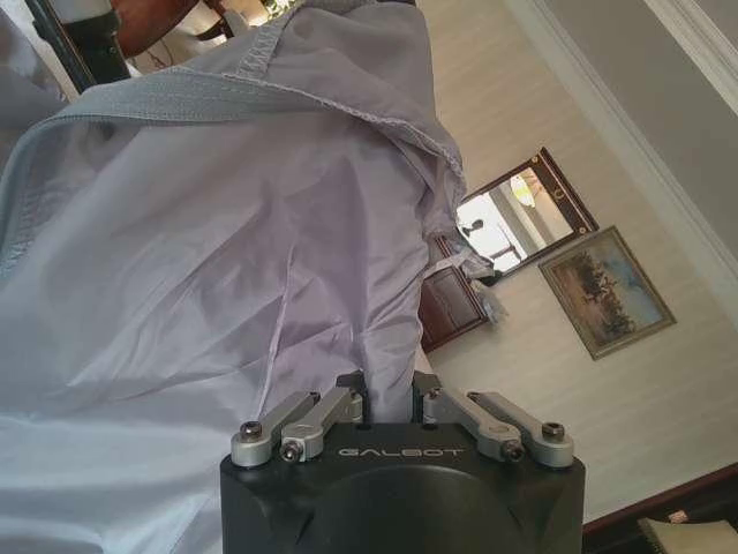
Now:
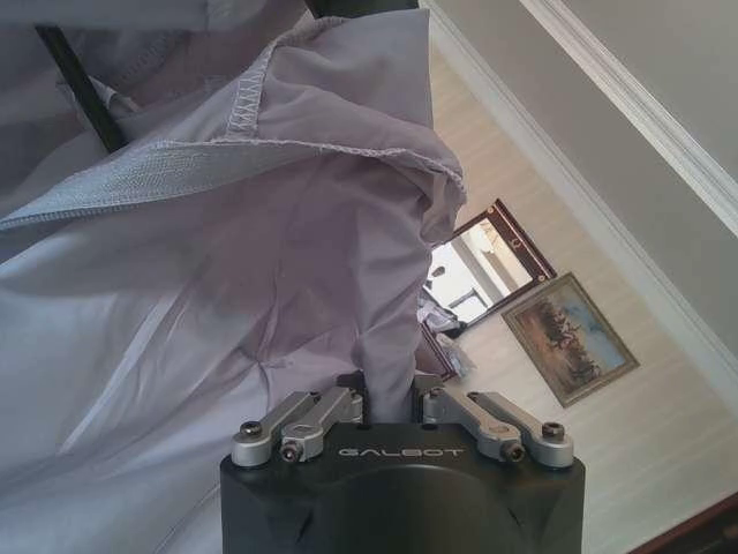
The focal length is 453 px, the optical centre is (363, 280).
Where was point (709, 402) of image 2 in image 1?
out of view
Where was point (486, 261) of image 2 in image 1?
[524, 214]
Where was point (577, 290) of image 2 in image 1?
[618, 244]
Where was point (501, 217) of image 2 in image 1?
[545, 167]
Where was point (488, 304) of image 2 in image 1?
[524, 255]
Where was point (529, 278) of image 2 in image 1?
[570, 230]
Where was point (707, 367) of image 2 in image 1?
out of view
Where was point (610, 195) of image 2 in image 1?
[664, 146]
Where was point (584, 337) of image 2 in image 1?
[621, 292]
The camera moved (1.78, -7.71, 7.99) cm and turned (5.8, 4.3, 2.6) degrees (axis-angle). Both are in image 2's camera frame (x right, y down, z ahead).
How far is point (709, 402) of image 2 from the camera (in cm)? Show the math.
In image 1: out of view, so can't triangulate
Depth by eye ~ 309.0 cm
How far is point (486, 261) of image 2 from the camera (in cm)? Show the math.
In image 1: (524, 214)
Lens distortion: small
Corrected for the turn = (524, 214) rotated by (-5.8, -4.3, -2.6) degrees = (483, 255)
Disparity in y = 255 - 261 = -6 px, too small to triangulate
Depth by eye ~ 354.9 cm
